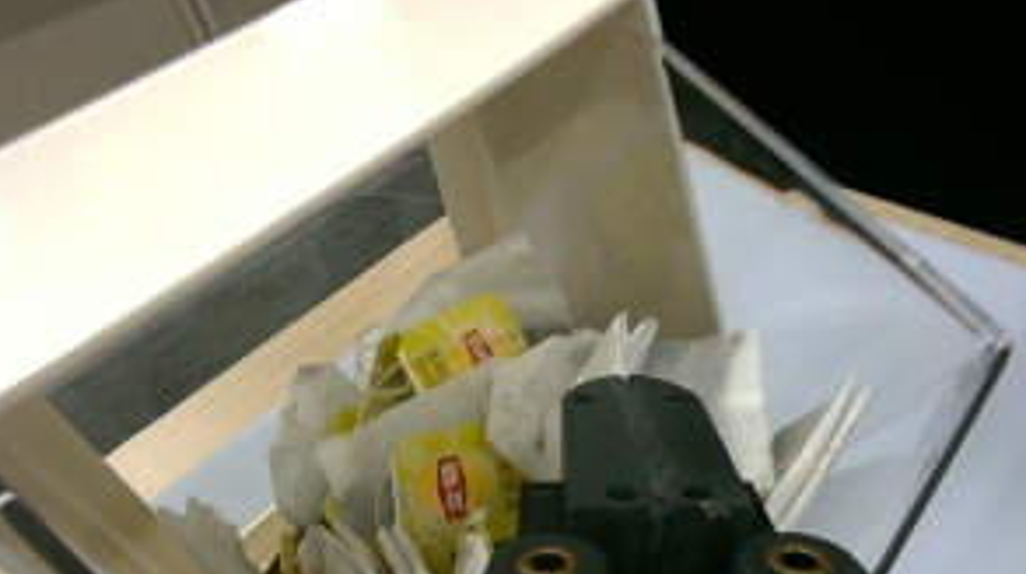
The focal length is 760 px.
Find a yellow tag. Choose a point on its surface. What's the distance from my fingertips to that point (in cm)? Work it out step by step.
Where the fingertips would meet: at (632, 428), depth ≈ 11.2 cm
Yellow tag: at (474, 334), depth ≈ 19.0 cm
Forward = object depth − fingertip depth = 19.0 − 11.2 = 7.8 cm
Right of the fingertips ≈ -3.2 cm
Down from the fingertips ≈ -1.9 cm
Total distance = √(forward² + right² + down²) = √(7.8² + (-3.2)² + (-1.9)²) = 8.6 cm
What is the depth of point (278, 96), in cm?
12.8
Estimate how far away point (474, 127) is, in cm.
19.6
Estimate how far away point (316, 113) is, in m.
0.122
